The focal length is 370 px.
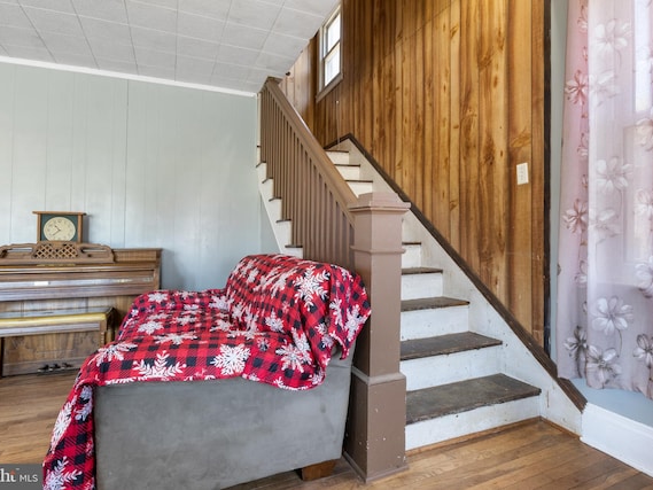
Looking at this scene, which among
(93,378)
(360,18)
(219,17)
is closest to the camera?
(93,378)

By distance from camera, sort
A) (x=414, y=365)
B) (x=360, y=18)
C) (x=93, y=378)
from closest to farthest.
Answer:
(x=93, y=378) < (x=414, y=365) < (x=360, y=18)

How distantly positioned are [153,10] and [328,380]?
2.54 meters

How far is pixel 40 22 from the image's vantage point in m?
2.51

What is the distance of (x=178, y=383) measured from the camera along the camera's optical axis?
3.94 ft

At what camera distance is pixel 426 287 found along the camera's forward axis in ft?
8.07

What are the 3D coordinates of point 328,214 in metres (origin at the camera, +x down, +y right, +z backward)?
(-0.16, 0.01, -1.90)

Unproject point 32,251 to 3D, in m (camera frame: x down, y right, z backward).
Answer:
(0.05, -2.21, -2.79)

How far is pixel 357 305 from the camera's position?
1419 millimetres

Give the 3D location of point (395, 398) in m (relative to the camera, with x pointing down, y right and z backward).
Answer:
(0.62, 0.28, -1.47)

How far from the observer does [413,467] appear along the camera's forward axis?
1.51 meters

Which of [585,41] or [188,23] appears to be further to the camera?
[188,23]

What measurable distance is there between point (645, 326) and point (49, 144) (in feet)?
13.5

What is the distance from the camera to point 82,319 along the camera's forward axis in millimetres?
2582

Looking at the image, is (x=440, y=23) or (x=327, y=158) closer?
(x=327, y=158)

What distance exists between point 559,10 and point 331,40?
9.92ft

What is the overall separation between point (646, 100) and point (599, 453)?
1.49 metres

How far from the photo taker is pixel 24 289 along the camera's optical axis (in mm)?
2579

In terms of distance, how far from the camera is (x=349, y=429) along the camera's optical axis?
1547 mm

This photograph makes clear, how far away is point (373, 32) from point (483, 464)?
137 inches

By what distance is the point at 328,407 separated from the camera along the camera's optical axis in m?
1.43

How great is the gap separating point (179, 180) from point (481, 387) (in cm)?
304

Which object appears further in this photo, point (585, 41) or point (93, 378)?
point (585, 41)
